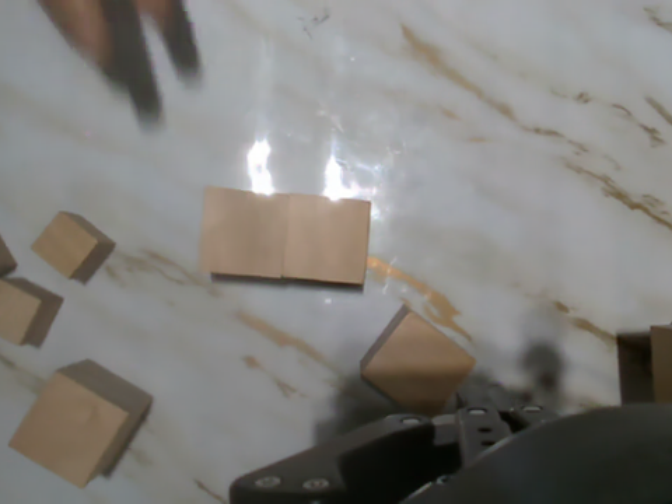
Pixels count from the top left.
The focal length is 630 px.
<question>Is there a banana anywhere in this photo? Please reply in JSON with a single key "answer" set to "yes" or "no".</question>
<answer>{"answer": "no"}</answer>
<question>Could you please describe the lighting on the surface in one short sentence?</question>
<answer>Bright light reflects off the glossy surface as two glaring spots near the middle.</answer>
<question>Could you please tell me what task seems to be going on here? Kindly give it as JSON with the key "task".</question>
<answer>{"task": "picking up and arranging wooden blocks"}</answer>
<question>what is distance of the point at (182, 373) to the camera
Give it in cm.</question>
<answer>41.6 centimeters, roughly.</answer>
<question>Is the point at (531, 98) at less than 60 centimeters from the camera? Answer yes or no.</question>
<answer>Yes.</answer>
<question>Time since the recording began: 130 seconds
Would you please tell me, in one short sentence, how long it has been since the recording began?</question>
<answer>It has been 130 seconds since the recording began.</answer>
